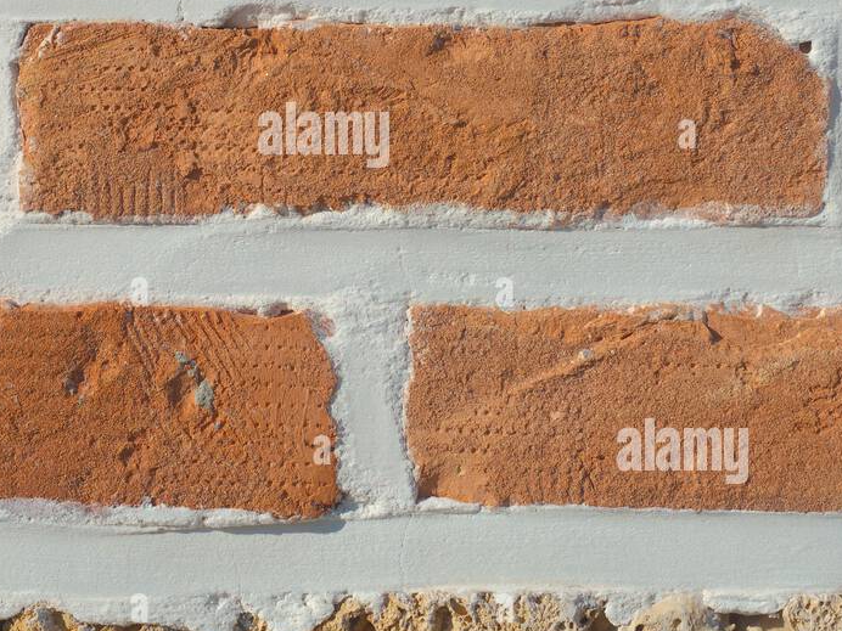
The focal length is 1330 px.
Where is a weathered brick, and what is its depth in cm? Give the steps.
Location: (434, 108)
Endpoints: (23, 114), (820, 120)
Size in pixels = √((820 - 23)² + (120 - 114)²) = 797 px
Actual size ≈ 24.8 cm
Distance = focal length · actual size / size in pixels = 1330 · 24.8 / 797 = 41.4 cm
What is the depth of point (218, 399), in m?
0.422
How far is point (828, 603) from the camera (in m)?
0.429
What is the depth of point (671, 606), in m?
0.430
